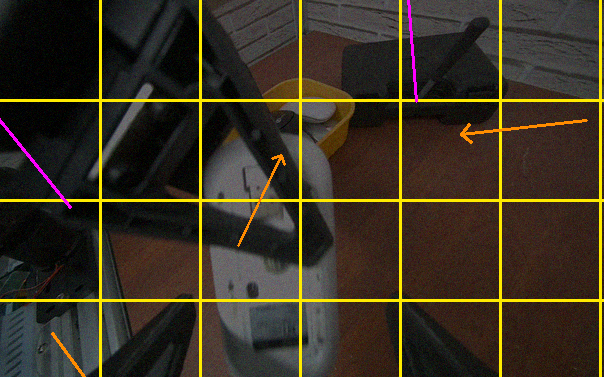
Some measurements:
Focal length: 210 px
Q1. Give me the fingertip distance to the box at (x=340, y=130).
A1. The gap between the jaw tips and the box at (x=340, y=130) is about 26.6 centimetres.

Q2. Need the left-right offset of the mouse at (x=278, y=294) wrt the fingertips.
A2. Relative to the jaws, the side-to-side position of the mouse at (x=278, y=294) is 0.6 centimetres to the left.

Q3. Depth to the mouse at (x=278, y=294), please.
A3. Looking through the camera, the mouse at (x=278, y=294) is about 8.4 centimetres away.

